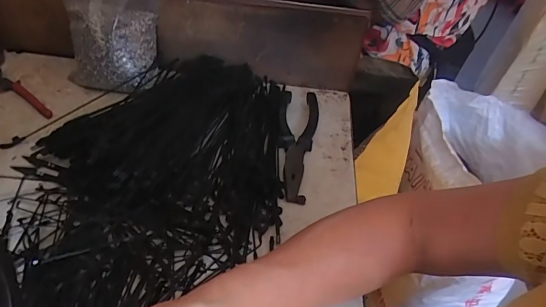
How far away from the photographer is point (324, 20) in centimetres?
52.2

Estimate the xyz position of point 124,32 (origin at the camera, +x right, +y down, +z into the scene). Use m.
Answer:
(-0.194, -0.157, 0.499)

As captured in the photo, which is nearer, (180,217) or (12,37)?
(180,217)

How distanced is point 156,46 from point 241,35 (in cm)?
12.4

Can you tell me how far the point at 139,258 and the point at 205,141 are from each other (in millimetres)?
165

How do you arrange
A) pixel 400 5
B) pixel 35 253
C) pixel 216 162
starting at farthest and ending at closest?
1. pixel 400 5
2. pixel 216 162
3. pixel 35 253

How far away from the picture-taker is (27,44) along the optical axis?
59.7cm

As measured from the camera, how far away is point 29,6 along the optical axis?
1.796ft

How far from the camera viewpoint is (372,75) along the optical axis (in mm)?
691

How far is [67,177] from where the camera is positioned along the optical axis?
0.41 m

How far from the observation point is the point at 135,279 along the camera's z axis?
0.33 metres

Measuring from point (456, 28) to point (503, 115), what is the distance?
21.8 cm

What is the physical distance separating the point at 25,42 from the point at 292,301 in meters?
0.58

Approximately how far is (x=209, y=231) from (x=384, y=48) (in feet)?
2.30

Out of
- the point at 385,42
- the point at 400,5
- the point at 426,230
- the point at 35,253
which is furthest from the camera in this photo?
the point at 385,42

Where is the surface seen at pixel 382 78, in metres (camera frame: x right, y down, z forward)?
(0.195, -0.133, 0.687)

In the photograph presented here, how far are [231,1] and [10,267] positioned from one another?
435 millimetres

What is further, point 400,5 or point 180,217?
point 400,5

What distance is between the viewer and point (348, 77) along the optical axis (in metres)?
0.57

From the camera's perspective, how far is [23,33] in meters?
0.58

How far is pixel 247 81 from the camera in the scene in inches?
21.56

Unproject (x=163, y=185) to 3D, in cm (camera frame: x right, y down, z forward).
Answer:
(-11.6, 3.4, 40.3)

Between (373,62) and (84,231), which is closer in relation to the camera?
(84,231)
